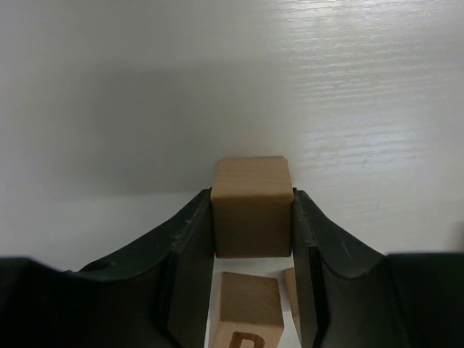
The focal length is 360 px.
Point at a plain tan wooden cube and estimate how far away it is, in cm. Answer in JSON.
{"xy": [252, 193], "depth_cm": 12.4}
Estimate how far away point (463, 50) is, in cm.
13.9
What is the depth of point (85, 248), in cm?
16.3
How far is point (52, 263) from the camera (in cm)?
16.5
